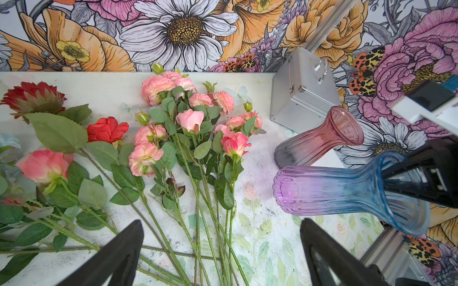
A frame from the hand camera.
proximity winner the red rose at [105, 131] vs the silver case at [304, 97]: the red rose
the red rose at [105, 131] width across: 5 cm
